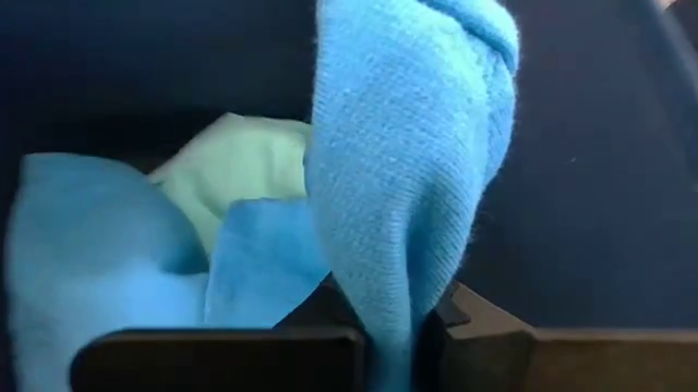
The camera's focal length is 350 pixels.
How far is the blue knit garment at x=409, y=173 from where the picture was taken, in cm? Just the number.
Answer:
6.0
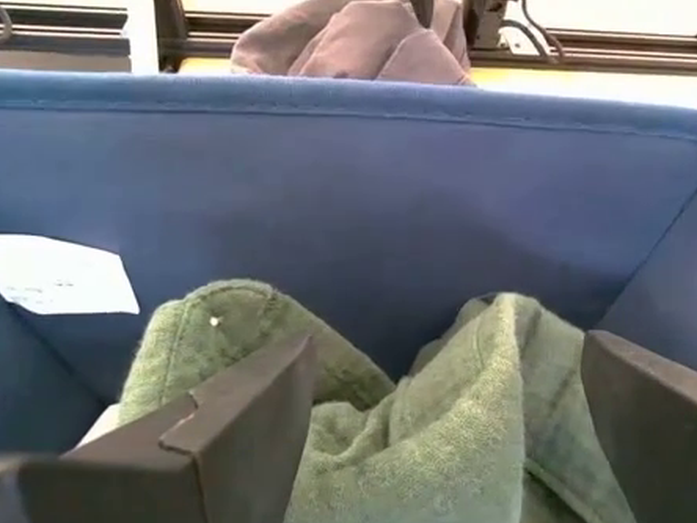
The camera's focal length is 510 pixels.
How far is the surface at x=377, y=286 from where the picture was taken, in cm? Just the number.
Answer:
19.1
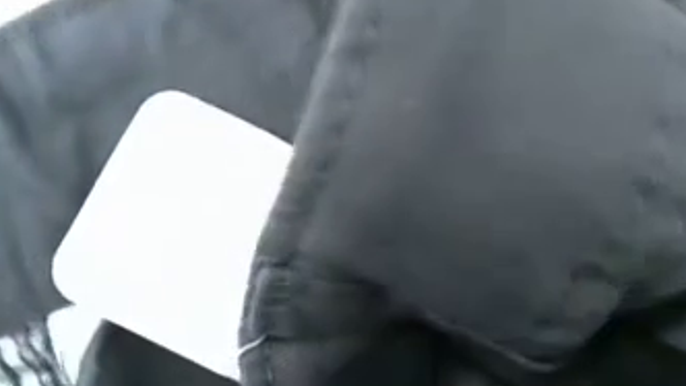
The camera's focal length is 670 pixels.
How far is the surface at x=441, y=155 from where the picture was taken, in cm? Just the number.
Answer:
8.4
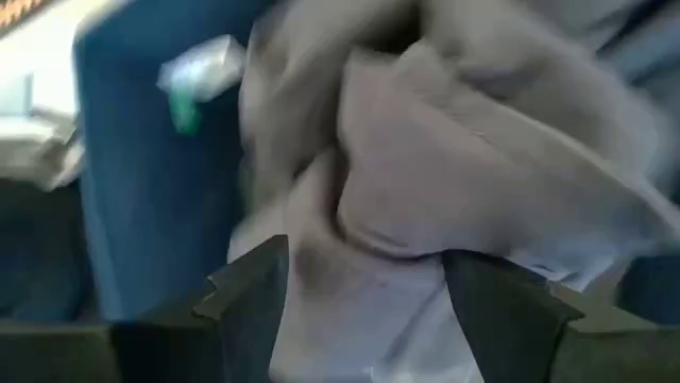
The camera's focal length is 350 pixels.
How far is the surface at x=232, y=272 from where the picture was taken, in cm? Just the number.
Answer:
7.6
